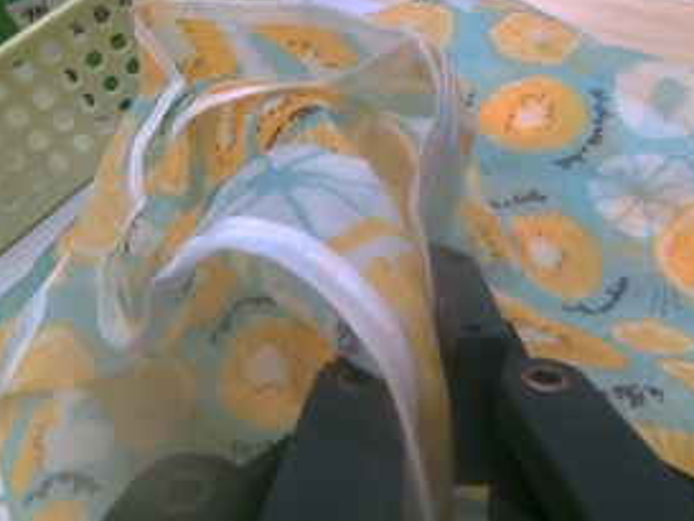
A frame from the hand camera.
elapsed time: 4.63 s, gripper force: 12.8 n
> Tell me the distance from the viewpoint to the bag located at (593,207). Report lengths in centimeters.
The camera is 21.8 cm from the bag located at (593,207).
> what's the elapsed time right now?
4.63 s
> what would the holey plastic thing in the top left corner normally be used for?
it's normally used for holding and organizing small items.
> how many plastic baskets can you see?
just one
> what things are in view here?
a fruit-print bag, a light green basket and black gripper parts
